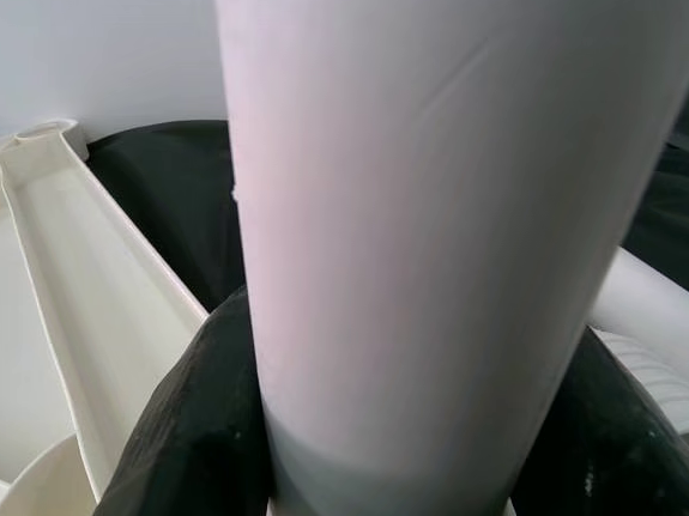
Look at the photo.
the surface at (501, 80) z-depth - 0.042 m.
viewer distance to the surface at (183, 359) - 0.066 m.
the surface at (292, 508) distance from lens - 0.065 m.
camera range to the surface at (333, 505) - 0.060 m.
the surface at (334, 368) depth value - 0.053 m.
depth of the surface at (584, 205) - 0.049 m.
sensor-to-surface at (448, 107) distance - 0.043 m.
